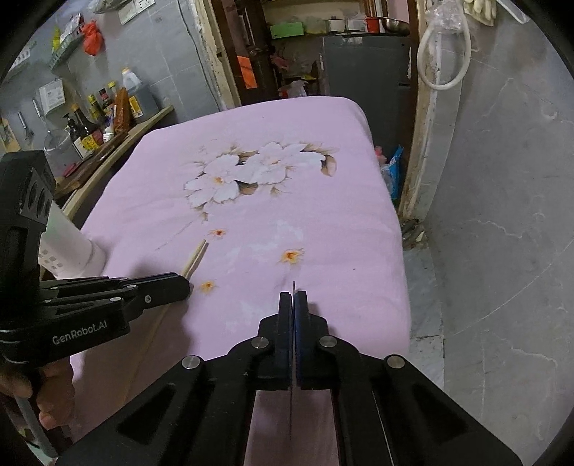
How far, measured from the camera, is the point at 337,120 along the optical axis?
0.282 metres

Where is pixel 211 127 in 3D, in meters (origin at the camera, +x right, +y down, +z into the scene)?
(-0.141, -0.212, 0.350)

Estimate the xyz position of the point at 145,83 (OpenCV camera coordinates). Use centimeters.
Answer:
(-55.5, -61.8, 55.2)

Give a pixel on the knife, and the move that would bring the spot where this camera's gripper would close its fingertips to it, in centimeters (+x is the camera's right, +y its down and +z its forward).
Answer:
(293, 285), offset (0.2, -0.8, 1.6)

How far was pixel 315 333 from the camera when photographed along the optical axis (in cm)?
8.4

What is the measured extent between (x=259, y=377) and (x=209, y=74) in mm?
846

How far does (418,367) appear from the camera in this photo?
2.090 ft

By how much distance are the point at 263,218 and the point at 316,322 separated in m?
0.115

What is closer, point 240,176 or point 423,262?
point 240,176

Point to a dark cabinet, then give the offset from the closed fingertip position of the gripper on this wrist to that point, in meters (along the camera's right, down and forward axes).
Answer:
[362,65], offset (0.344, -0.856, 0.603)

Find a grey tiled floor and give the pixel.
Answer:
(425, 304)

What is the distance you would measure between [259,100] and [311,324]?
1.489 metres

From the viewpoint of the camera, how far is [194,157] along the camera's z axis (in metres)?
0.298

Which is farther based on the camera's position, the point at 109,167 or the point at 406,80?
the point at 406,80

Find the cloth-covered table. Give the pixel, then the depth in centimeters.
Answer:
(341,151), 23.5 centimeters

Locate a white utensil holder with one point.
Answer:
[72, 247]

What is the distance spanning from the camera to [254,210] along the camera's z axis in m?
0.198

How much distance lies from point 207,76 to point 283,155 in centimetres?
63.9

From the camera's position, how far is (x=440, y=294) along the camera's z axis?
0.772 metres

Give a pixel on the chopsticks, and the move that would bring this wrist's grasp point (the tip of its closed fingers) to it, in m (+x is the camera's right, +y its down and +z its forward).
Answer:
(197, 255), offset (-0.078, -0.025, 0.048)

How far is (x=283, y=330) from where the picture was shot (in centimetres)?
8.4

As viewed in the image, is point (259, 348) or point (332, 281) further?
point (332, 281)

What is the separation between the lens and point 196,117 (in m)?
0.705
